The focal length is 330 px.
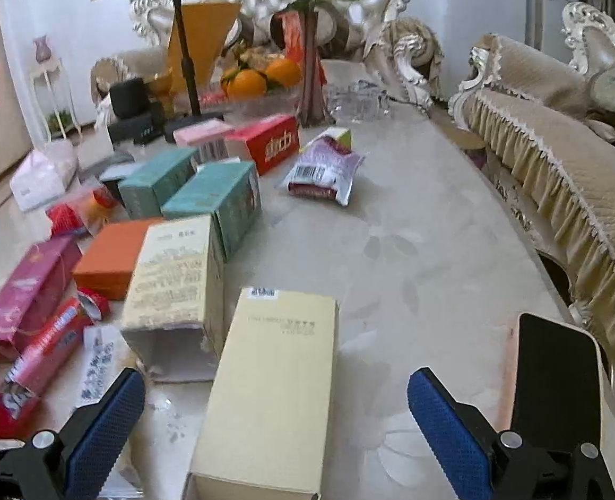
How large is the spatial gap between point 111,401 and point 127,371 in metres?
0.017

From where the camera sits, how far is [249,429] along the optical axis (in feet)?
0.325

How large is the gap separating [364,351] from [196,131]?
337 millimetres

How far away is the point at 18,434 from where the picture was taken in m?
0.113

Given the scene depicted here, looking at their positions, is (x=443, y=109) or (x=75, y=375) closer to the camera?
(x=75, y=375)

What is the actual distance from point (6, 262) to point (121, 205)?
0.174 meters

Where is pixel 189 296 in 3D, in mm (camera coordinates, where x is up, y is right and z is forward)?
(-22, -58, 150)

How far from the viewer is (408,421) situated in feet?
0.470

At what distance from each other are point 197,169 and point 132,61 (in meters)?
1.556

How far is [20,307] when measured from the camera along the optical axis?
169mm

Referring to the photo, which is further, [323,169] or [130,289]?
[323,169]

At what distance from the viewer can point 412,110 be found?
60.1cm

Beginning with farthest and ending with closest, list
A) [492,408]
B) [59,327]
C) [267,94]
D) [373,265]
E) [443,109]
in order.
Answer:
[443,109], [267,94], [373,265], [59,327], [492,408]

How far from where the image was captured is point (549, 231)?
0.692m

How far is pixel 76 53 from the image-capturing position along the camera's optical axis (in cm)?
223.0

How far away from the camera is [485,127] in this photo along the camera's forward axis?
0.972 metres

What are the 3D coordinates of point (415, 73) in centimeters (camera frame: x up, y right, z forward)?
(74.8, 46.5, 117.8)

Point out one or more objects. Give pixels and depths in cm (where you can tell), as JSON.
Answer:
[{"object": "silver snack bag", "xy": [323, 174], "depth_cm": 29.5}, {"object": "cream box", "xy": [273, 408], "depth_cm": 10.6}, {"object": "black phone", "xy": [557, 381]}]
